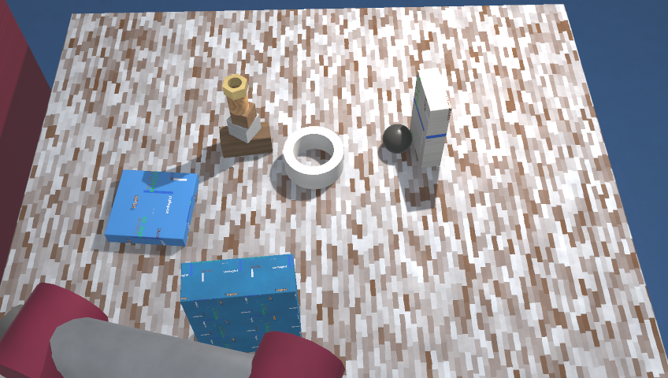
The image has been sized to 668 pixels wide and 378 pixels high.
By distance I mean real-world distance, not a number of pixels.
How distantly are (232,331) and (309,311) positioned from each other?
16.1 cm

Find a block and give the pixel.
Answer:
(243, 148)

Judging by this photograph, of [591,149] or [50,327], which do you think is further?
[591,149]

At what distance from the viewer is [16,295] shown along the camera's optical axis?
3.929 feet

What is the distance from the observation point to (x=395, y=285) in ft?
3.948

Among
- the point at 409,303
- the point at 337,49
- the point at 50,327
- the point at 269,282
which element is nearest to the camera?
the point at 50,327

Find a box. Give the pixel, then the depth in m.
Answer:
(240, 300), 0.974 m

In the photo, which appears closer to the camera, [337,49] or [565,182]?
[565,182]

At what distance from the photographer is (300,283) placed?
47.49 inches

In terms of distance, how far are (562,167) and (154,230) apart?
0.765 m

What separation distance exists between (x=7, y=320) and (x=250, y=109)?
0.526 m

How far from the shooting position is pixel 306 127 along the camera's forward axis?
133.3cm

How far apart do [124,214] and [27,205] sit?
0.197m

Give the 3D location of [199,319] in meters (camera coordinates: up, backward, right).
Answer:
(-0.188, -1.014, -0.193)

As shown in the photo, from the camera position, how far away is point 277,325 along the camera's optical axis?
105.9 centimetres

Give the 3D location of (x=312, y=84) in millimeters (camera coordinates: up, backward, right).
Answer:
(216, -1456, -45)

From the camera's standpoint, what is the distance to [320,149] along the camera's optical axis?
4.471 feet

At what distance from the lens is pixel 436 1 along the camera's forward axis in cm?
263.7

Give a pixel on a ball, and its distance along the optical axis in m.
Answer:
(397,138), 1.313 m

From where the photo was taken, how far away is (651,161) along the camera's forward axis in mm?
2226
